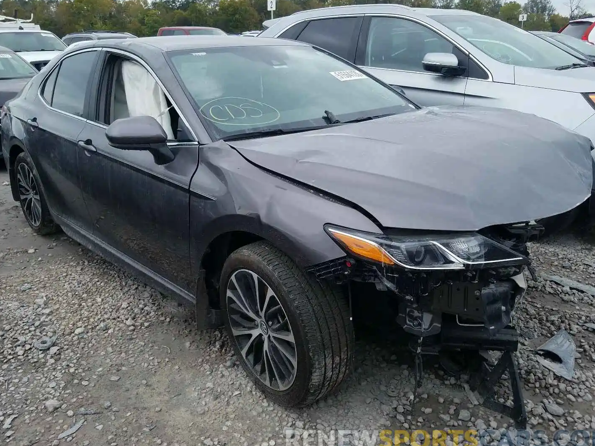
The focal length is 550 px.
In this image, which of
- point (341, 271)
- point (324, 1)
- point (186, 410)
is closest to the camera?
point (341, 271)

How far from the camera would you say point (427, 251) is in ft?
6.47

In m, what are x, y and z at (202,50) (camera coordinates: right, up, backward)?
(-0.55, 1.01, -3.17)

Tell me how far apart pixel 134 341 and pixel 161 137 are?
1244 mm

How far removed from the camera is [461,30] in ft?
16.3

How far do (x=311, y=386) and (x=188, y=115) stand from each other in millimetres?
1446

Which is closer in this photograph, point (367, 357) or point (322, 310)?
point (322, 310)

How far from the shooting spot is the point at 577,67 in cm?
485

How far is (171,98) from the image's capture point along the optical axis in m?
2.83

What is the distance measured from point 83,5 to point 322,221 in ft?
171

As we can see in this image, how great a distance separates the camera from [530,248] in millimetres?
4011

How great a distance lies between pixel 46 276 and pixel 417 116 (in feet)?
9.40

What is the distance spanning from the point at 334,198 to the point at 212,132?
85 cm

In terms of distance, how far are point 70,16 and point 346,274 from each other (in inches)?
2039

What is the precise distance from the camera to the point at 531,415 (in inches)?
94.3

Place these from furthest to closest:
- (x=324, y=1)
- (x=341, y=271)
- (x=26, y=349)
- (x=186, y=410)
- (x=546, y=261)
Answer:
(x=324, y=1)
(x=546, y=261)
(x=26, y=349)
(x=186, y=410)
(x=341, y=271)

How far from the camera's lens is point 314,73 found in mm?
3343

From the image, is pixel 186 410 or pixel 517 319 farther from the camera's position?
pixel 517 319

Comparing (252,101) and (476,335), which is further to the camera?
(252,101)

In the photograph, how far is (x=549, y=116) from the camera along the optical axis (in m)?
4.17

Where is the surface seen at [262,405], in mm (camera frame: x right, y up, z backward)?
(-165, -854, -2571)

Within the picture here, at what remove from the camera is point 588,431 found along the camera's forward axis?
7.57ft

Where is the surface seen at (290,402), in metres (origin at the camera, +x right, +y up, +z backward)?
(-0.03, -0.80, -2.44)
